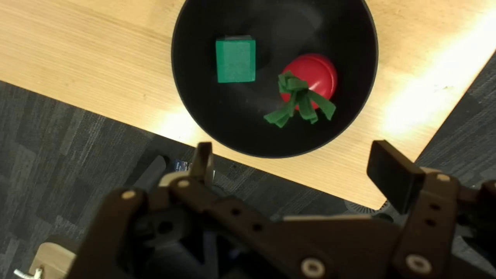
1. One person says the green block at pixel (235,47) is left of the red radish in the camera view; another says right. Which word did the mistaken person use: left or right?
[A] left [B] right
B
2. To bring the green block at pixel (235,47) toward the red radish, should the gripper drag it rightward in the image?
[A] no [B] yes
B
